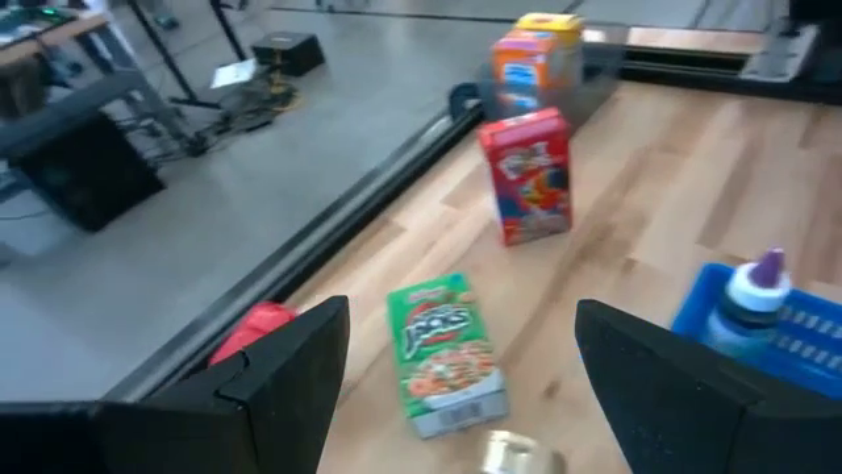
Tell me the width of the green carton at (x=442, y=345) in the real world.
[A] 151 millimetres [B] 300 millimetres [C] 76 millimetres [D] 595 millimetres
C
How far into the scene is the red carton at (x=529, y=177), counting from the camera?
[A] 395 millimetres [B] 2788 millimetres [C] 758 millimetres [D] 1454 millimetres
A
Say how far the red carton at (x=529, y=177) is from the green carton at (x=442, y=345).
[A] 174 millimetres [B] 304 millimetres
A
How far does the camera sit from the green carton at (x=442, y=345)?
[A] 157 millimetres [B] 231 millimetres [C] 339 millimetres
C
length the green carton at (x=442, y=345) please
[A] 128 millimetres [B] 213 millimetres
A
